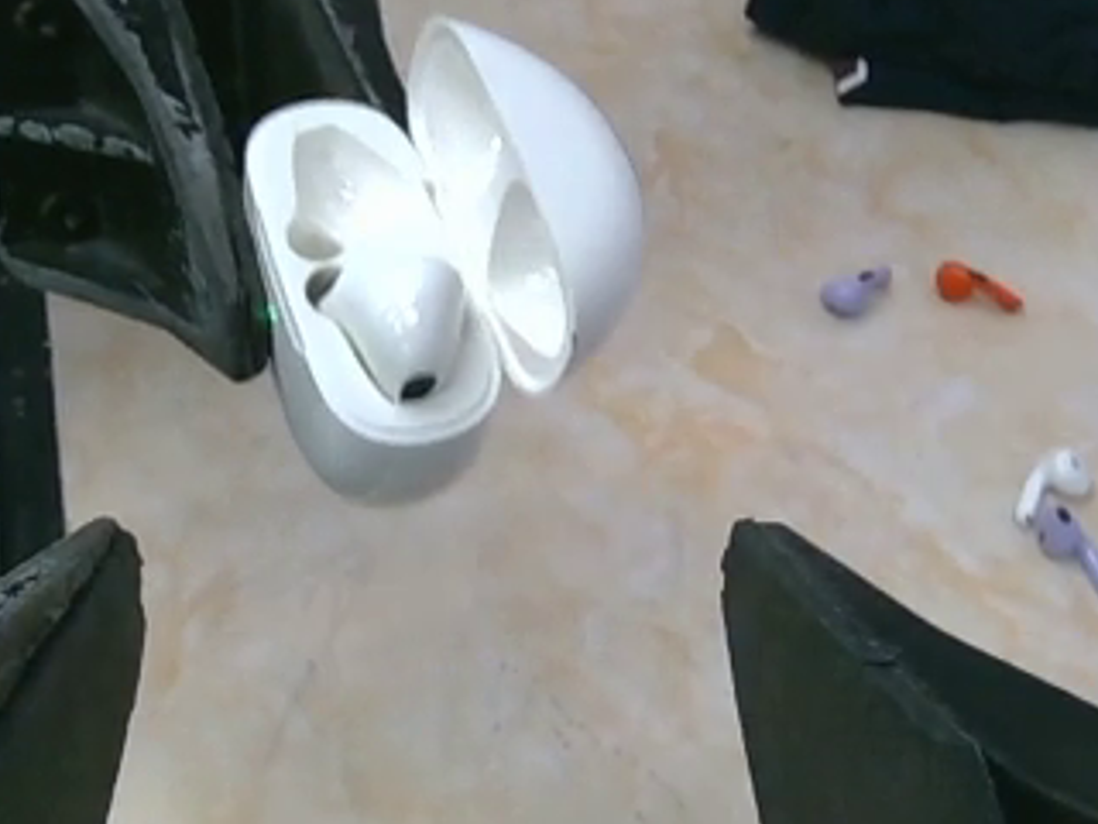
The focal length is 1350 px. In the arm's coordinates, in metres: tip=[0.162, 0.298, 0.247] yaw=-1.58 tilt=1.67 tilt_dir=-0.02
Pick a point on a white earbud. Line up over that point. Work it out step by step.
White earbud: pixel (396, 303)
Spot straight below the gripper: (443, 550)
Error right in the picture ~ -0.003 m
Error up in the picture ~ 0.012 m
Picture right, in the arm's axes = (cos(yaw), sin(yaw)) = (cos(-1.58), sin(-1.58)) = (-0.009, -1.000)
Picture up, in the arm's axes = (-sin(yaw), cos(yaw)) = (1.000, -0.009)
Move = error right * picture right + error up * picture up = -0.003 * (-0.009, -1.000) + 0.012 * (1.000, -0.009) = (0.012, 0.003) m
New position = tip + move = (0.162, 0.298) + (0.012, 0.003) = (0.174, 0.301) m
Distance to move = sqrt(0.012**2 + 0.003**2) = 0.012 m
Lined up before moving (within 0.02 m)? 0.012 < 0.02, so yes
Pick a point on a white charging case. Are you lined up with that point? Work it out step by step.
White charging case: pixel (512, 183)
Spot straight below the gripper: (443, 550)
Error right in the picture ~ 0.009 m
Error up in the picture ~ 0.021 m
Picture right, in the arm's axes = (cos(yaw), sin(yaw)) = (cos(-1.58), sin(-1.58)) = (-0.009, -1.000)
Picture up, in the arm's axes = (-sin(yaw), cos(yaw)) = (1.000, -0.009)
Move = error right * picture right + error up * picture up = 0.009 * (-0.009, -1.000) + 0.021 * (1.000, -0.009) = (0.021, -0.009) m
New position = tip + move = (0.162, 0.298) + (0.021, -0.009) = (0.183, 0.289) m
Distance to move = sqrt(0.021**2 + (-0.009)**2) = 0.023 m
Lined up (within 0.02 m)? 0.023 >= 0.02, so no
